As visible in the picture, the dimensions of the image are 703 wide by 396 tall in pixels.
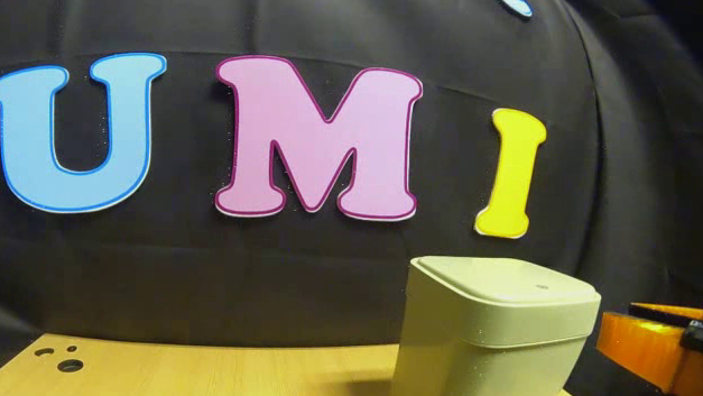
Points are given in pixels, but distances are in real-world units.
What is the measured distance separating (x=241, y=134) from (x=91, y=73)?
0.968ft

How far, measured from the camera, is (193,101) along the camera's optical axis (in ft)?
1.797

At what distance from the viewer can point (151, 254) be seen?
555mm

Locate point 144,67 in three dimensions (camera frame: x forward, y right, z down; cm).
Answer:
(51.0, -31.8, -27.0)

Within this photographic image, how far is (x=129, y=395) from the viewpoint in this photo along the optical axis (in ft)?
1.404

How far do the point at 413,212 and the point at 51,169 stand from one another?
0.654m

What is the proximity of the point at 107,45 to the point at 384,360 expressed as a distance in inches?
34.74

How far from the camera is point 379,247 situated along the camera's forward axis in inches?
26.34

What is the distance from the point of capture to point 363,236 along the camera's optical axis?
65.7 cm

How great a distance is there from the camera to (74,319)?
0.526 m

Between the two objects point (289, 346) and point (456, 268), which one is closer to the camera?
point (456, 268)

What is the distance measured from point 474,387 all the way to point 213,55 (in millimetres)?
638

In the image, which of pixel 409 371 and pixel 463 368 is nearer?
pixel 463 368

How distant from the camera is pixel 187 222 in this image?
0.567 metres

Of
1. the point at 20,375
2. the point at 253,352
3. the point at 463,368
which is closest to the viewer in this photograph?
the point at 463,368

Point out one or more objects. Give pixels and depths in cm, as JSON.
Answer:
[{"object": "pale green bin", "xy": [477, 369], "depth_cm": 29.8}]

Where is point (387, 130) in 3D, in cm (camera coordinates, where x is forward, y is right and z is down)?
(64.0, 7.0, -13.5)

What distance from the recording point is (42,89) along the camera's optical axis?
0.444m
